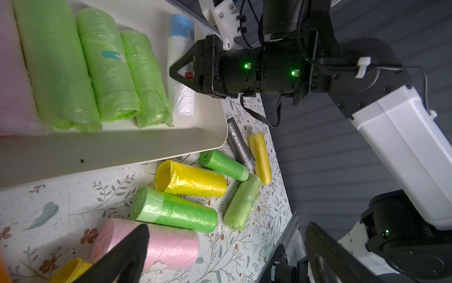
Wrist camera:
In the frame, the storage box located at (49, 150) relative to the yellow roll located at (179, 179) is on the left.
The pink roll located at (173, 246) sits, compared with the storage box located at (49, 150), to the right in the photo.
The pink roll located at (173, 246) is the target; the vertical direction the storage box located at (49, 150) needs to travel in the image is down.
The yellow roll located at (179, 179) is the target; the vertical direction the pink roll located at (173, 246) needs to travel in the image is up.
